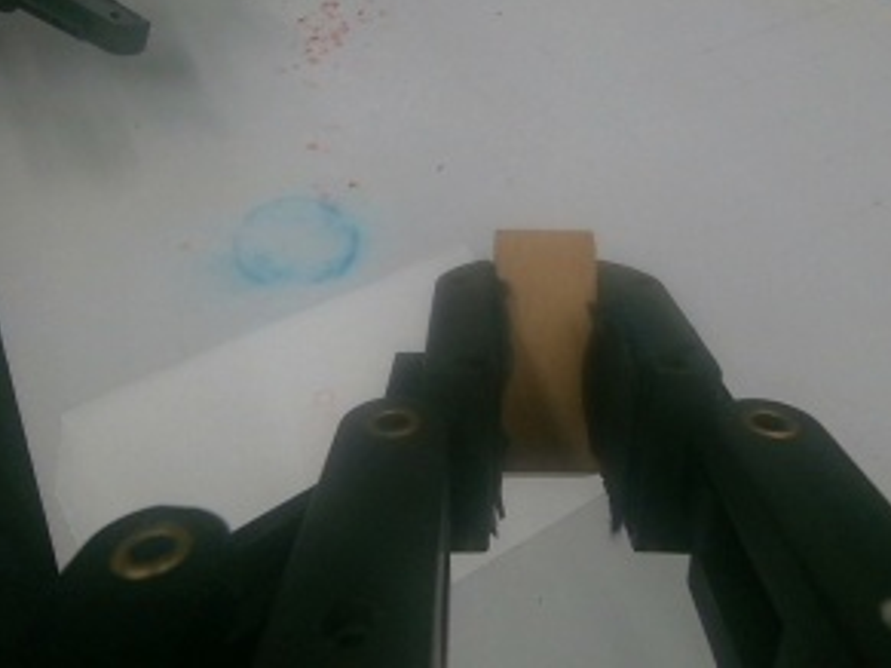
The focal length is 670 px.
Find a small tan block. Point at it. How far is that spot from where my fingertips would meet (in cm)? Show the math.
Where the fingertips would meet: at (541, 338), depth ≈ 11.2 cm
Small tan block: at (546, 335), depth ≈ 10.3 cm
Ahead = object depth - fingertip depth = 10.3 - 11.2 = -0.9 cm
Right of the fingertips ≈ 0.0 cm
Down from the fingertips ≈ -0.1 cm
Total distance = √(ahead² + right² + down²) = √((-0.9)² + 0.0² + (-0.1)²) = 0.9 cm
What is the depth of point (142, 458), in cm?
21.0
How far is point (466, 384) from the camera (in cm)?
7.9
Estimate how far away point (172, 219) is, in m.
0.263
